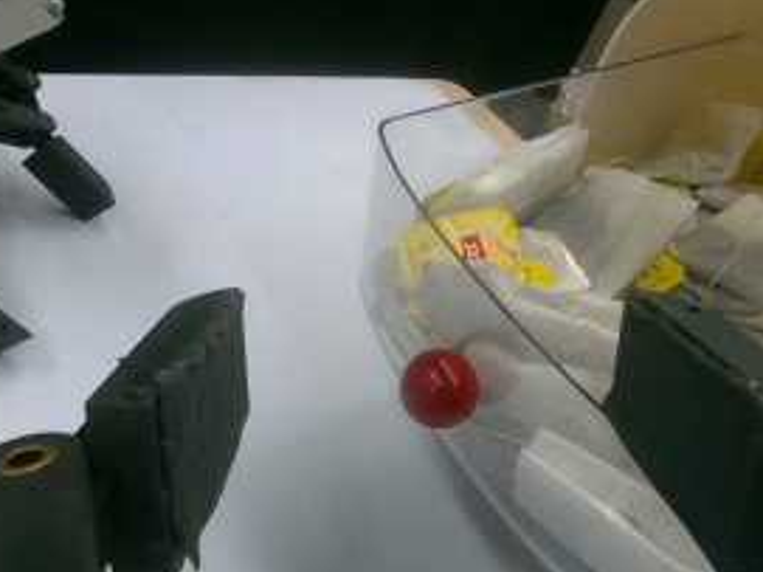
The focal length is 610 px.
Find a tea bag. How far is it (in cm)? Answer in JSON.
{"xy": [618, 215], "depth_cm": 18.4}
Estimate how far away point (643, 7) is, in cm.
17.6
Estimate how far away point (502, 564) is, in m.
0.237
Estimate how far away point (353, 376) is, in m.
0.286
